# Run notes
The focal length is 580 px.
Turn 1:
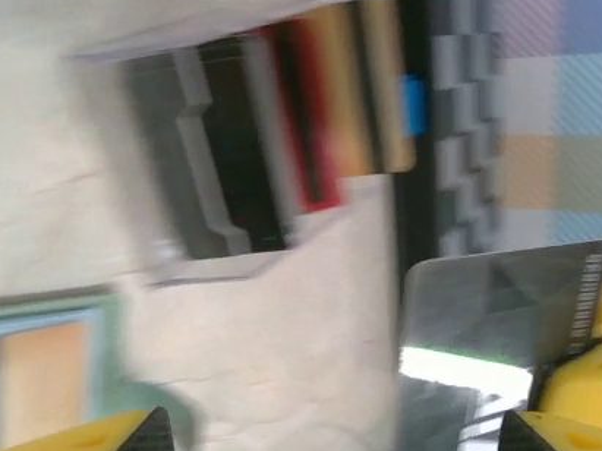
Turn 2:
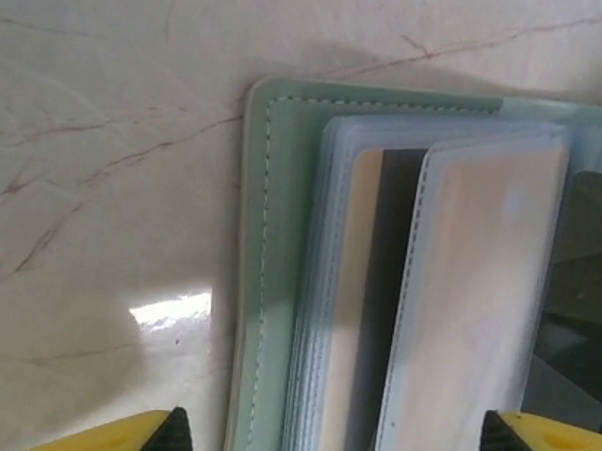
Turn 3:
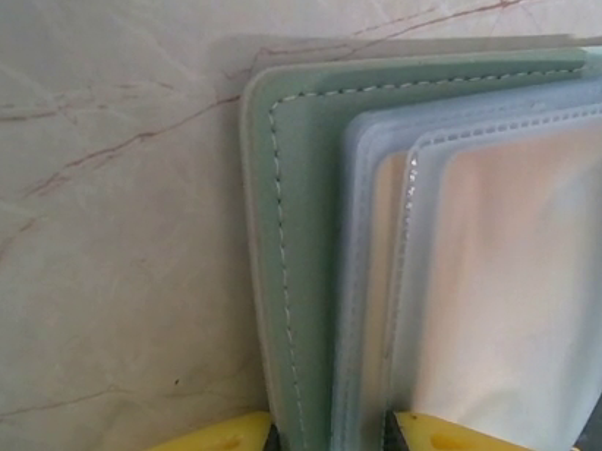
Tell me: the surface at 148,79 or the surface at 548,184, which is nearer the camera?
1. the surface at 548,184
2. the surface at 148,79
2

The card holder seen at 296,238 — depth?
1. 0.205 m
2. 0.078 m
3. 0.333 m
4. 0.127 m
2

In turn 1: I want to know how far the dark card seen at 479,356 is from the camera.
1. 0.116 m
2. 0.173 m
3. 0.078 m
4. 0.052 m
1

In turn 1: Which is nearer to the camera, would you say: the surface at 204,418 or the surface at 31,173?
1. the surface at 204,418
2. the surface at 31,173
2

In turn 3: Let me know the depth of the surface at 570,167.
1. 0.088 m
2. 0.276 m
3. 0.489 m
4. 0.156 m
1

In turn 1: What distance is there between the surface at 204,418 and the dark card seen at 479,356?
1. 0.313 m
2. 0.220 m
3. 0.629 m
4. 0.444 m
2

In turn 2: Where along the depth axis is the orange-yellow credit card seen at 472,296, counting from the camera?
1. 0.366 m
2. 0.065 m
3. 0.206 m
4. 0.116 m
4

